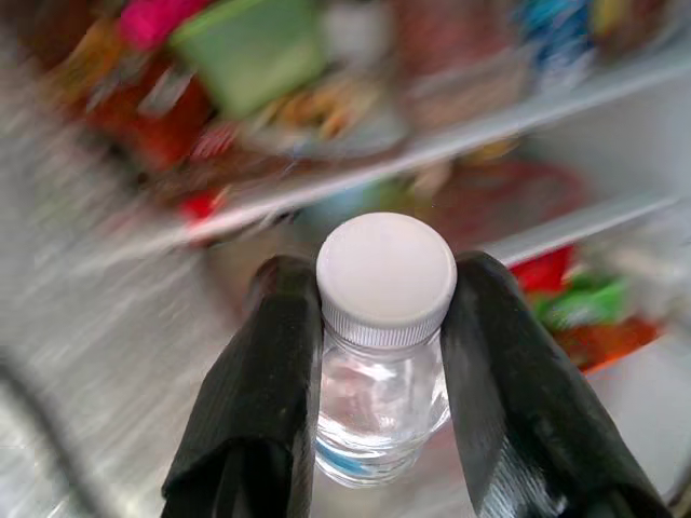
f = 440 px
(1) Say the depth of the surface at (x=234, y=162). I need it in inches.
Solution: From the viewpoint of this photo, the surface at (x=234, y=162) is 13.7 inches away.
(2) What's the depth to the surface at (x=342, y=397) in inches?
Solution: The z-distance from the camera to the surface at (x=342, y=397) is 4.3 inches.
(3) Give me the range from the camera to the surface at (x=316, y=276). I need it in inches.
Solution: From the lens, the surface at (x=316, y=276) is about 3.5 inches away.
